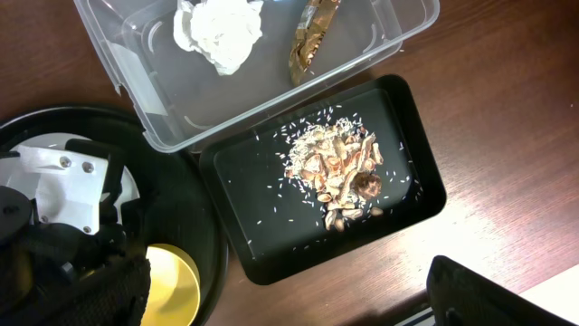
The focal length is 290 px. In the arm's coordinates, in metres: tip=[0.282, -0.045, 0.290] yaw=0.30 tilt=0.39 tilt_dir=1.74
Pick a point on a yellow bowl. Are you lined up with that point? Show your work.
Yellow bowl: at (172, 309)
Where the gripper would land: (275, 180)
Gap right in the picture ≈ -0.135 m
Gap up in the picture ≈ -0.170 m
Picture right, in the arm's axes = (cos(yaw), sin(yaw)) = (cos(0.30), sin(0.30)) = (0.955, 0.296)
Picture up, in the arm's axes = (-sin(yaw), cos(yaw)) = (-0.296, 0.955)
Move = gap right · picture right + gap up · picture up = -0.135 · (0.955, 0.296) + (-0.170) · (-0.296, 0.955) = (-0.079, -0.202) m
Goal = tip + move = (0.282, -0.045) + (-0.079, -0.202) = (0.203, -0.247) m
Distance to move = √((-0.079)² + (-0.202)²) = 0.217 m
Lined up (within 0.02 m)? 0.217 ≥ 0.02, so no
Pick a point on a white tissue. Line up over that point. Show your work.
White tissue: at (218, 23)
Where the gripper would land: (275, 180)
Gap right in the picture ≈ -0.064 m
Gap up in the picture ≈ 0.175 m
Picture right, in the arm's axes = (cos(yaw), sin(yaw)) = (cos(0.30), sin(0.30)) = (0.955, 0.296)
Picture up, in the arm's axes = (-sin(yaw), cos(yaw)) = (-0.296, 0.955)
Move = gap right · picture right + gap up · picture up = -0.064 · (0.955, 0.296) + 0.175 · (-0.296, 0.955) = (-0.113, 0.148) m
Goal = tip + move = (0.282, -0.045) + (-0.113, 0.148) = (0.169, 0.103) m
Distance to move = √((-0.113)² + 0.148²) = 0.186 m
Lined up before the move (within 0.02 m)? 0.186 ≥ 0.02, so no
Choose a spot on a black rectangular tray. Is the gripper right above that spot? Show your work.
Black rectangular tray: at (280, 238)
Where the gripper would land: (275, 180)
Gap right in the picture ≈ 0.007 m
Gap up in the picture ≈ -0.079 m
Picture right, in the arm's axes = (cos(yaw), sin(yaw)) = (cos(0.30), sin(0.30)) = (0.955, 0.296)
Picture up, in the arm's axes = (-sin(yaw), cos(yaw)) = (-0.296, 0.955)
Move = gap right · picture right + gap up · picture up = 0.007 · (0.955, 0.296) + (-0.079) · (-0.296, 0.955) = (0.030, -0.073) m
Goal = tip + move = (0.282, -0.045) + (0.030, -0.073) = (0.312, -0.118) m
Distance to move = √(0.030² + (-0.073)²) = 0.079 m
Lined up (within 0.02 m)? 0.079 ≥ 0.02, so no
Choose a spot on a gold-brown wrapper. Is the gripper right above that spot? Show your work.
Gold-brown wrapper: at (317, 16)
Where the gripper would land: (275, 180)
Gap right in the picture ≈ 0.048 m
Gap up in the picture ≈ 0.202 m
Picture right, in the arm's axes = (cos(yaw), sin(yaw)) = (cos(0.30), sin(0.30)) = (0.955, 0.296)
Picture up, in the arm's axes = (-sin(yaw), cos(yaw)) = (-0.296, 0.955)
Move = gap right · picture right + gap up · picture up = 0.048 · (0.955, 0.296) + 0.202 · (-0.296, 0.955) = (-0.014, 0.207) m
Goal = tip + move = (0.282, -0.045) + (-0.014, 0.207) = (0.268, 0.162) m
Distance to move = √((-0.014)² + 0.207²) = 0.207 m
Lined up (within 0.02 m)? 0.207 ≥ 0.02, so no
